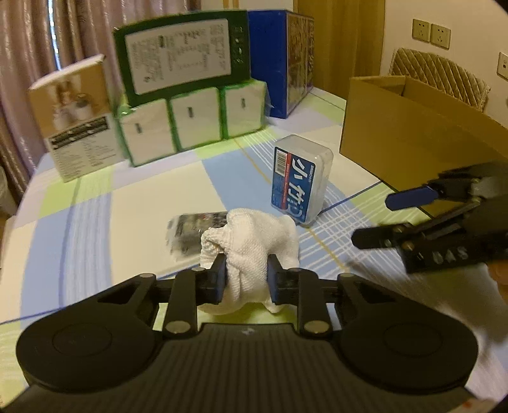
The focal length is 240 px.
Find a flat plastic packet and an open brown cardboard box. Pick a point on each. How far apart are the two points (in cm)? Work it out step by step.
Flat plastic packet: at (194, 228), depth ≈ 23.0 cm
Open brown cardboard box: at (413, 133), depth ≈ 23.4 cm
Offset across the image ≈ 28.2 cm
Depth offset = 23.4 − 23.0 = 0.4 cm
Straight-line distance = √(offset across the image² + depth offset²) = √(28.2² + 0.4²) = 28.2 cm
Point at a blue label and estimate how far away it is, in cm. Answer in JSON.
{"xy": [300, 179], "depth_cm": 22.5}
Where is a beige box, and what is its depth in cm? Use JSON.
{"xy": [76, 117], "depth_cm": 28.6}
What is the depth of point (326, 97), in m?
0.589
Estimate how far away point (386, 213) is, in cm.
26.7
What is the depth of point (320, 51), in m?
0.635
